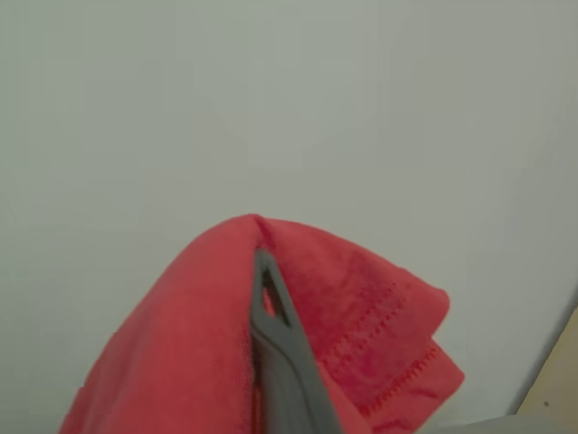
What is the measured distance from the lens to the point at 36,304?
474 millimetres

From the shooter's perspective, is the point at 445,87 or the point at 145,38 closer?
the point at 145,38

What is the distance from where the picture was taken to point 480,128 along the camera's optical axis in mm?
645

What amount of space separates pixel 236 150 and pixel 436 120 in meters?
0.291

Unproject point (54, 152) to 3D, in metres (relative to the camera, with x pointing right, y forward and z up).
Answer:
(-0.256, 0.434, 0.071)

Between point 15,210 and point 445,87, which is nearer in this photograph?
point 15,210

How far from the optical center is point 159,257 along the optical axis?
52.4 centimetres

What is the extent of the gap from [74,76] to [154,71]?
0.084m

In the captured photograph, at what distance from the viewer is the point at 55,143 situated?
16.99 inches

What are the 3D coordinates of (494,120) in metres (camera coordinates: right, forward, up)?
(0.300, 0.649, 0.141)

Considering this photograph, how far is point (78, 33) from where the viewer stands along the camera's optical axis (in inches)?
16.19

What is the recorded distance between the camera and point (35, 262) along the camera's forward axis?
0.460m

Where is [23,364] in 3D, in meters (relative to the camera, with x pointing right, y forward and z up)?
(-0.339, 0.490, -0.188)

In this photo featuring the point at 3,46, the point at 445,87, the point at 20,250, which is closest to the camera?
the point at 3,46

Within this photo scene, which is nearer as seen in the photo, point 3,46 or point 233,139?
point 3,46

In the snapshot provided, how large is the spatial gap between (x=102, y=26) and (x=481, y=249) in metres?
0.650

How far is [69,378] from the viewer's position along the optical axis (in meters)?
0.522

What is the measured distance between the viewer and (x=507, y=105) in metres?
0.649

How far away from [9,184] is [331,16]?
0.420 m

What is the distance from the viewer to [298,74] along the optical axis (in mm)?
527

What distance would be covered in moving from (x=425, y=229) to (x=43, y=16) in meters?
0.576

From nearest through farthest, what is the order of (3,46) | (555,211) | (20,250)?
(3,46) → (20,250) → (555,211)

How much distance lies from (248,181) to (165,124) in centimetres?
12.7
